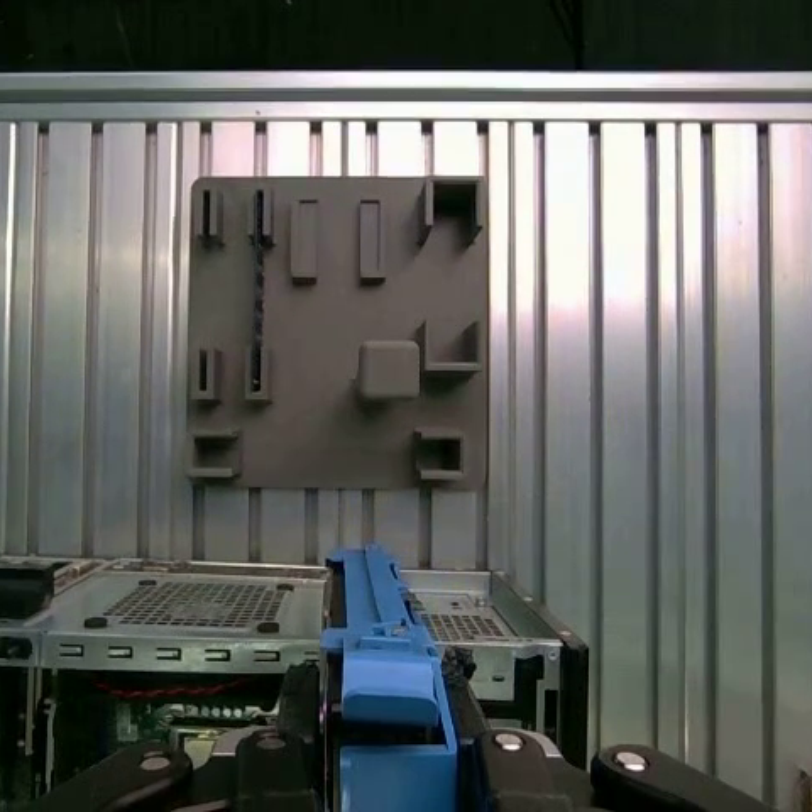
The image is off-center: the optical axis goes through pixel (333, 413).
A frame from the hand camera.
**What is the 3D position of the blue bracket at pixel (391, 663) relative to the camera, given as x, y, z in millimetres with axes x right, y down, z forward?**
(11, 48, 129)

